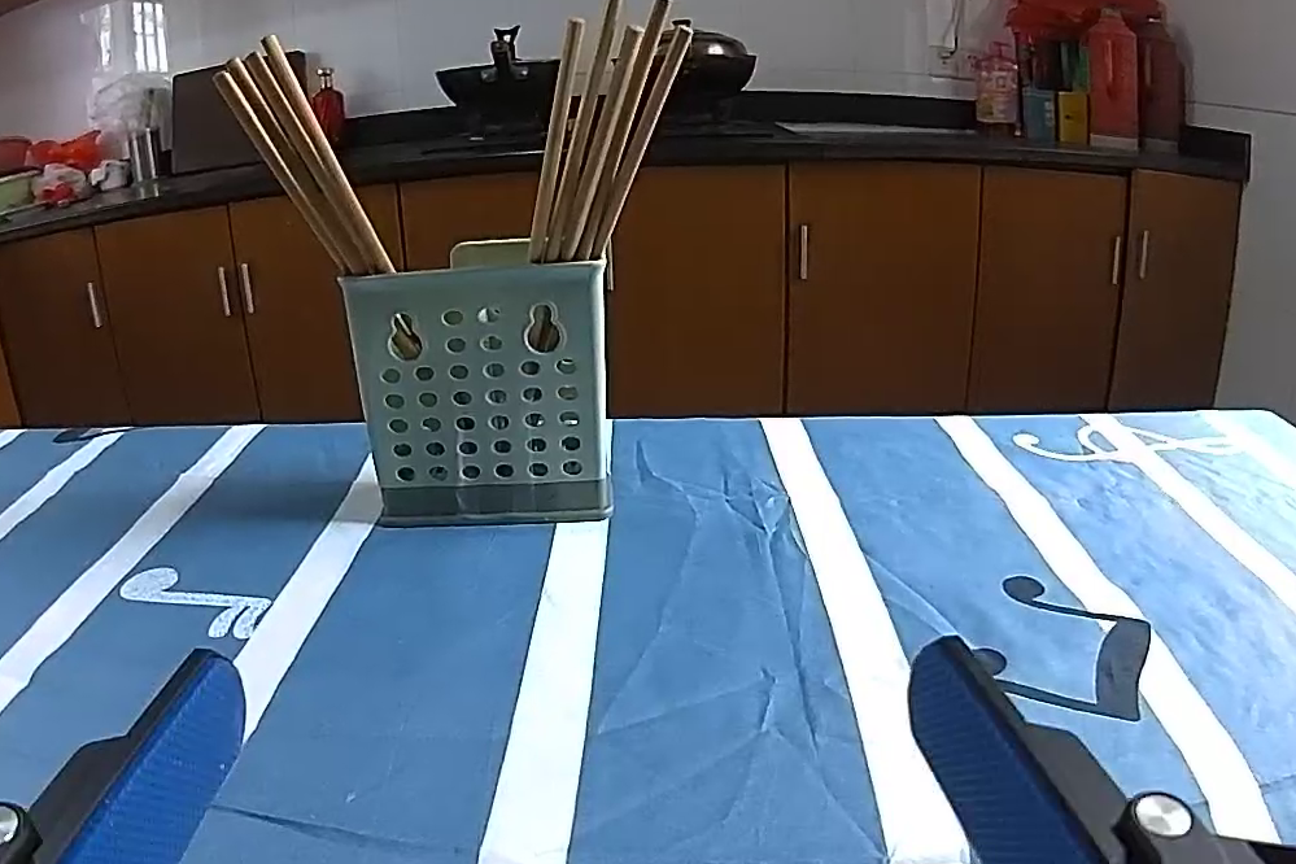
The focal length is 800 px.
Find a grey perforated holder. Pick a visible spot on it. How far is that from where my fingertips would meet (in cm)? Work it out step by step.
Where the fingertips would meet: pixel (585, 642), depth ≈ 12.9 cm
Grey perforated holder: pixel (483, 383), depth ≈ 41.2 cm
Forward = object depth - fingertip depth = 41.2 - 12.9 = 28.3 cm
Right of the fingertips ≈ -5.1 cm
Down from the fingertips ≈ -5.6 cm
Total distance = sqrt(forward^2 + right^2 + down^2) = sqrt(28.3^2 + (-5.1)^2 + (-5.6)^2) = 29.3 cm
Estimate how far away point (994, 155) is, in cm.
142.0
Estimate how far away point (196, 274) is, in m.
1.611
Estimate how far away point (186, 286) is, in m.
1.623
